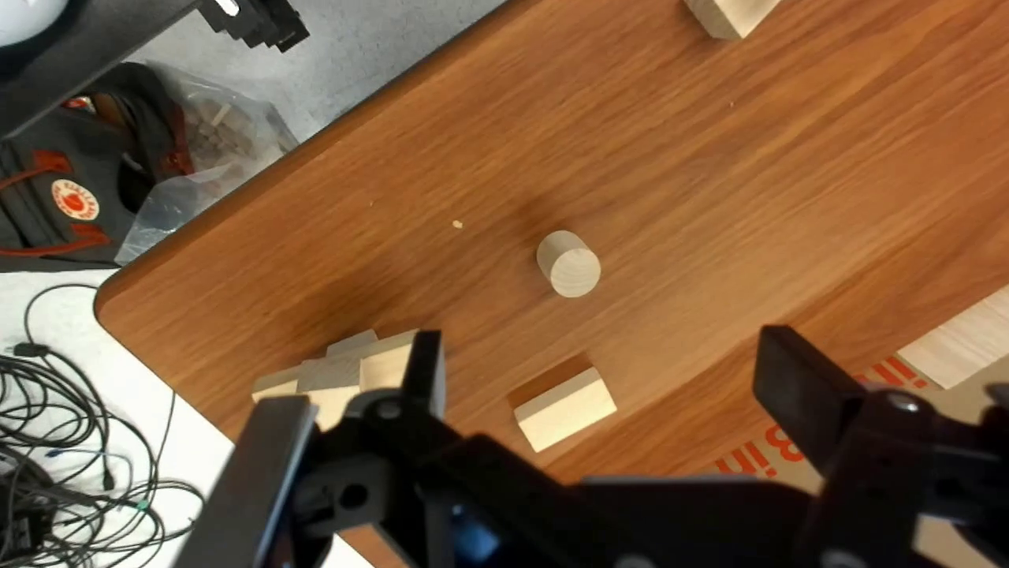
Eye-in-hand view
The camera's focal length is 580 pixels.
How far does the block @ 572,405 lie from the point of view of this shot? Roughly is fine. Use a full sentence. The block @ 572,405 is at a depth of 366 mm.
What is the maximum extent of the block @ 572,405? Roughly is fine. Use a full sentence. The real-world length of the block @ 572,405 comes to approximately 60 mm.
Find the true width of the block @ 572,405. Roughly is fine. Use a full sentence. The breadth of the block @ 572,405 is about 32 mm.
